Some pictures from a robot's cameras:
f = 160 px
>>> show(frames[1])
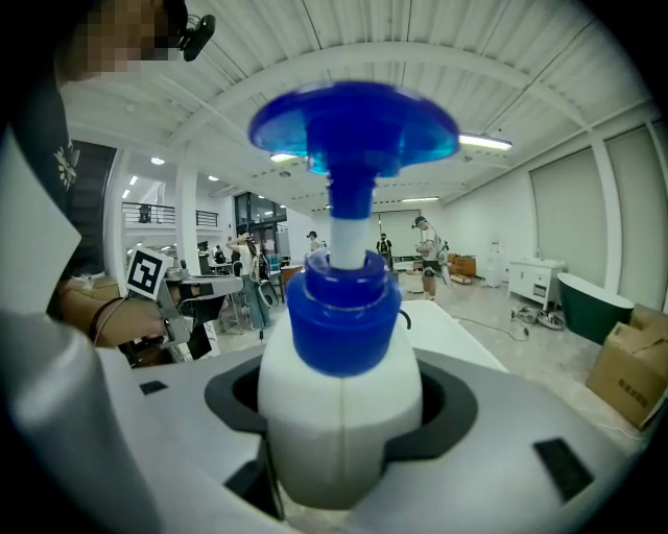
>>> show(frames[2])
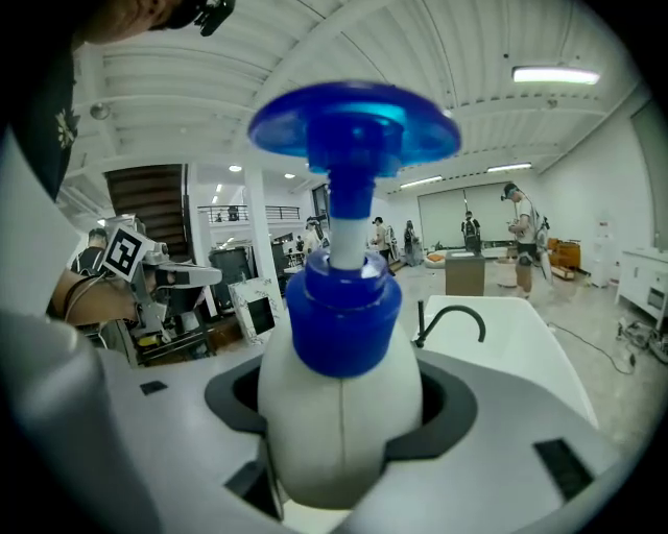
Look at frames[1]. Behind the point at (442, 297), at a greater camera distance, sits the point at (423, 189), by 121 centimetres.
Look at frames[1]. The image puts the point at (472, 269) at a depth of 369 centimetres.
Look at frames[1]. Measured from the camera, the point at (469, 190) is 339 centimetres away.
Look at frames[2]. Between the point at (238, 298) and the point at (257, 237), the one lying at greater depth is the point at (257, 237).
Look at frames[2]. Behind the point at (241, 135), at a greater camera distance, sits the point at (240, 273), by 71 centimetres.
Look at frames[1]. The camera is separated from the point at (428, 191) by 410 centimetres.
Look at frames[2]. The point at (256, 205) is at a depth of 211 centimetres.
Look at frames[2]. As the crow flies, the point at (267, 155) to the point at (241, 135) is 75 centimetres.
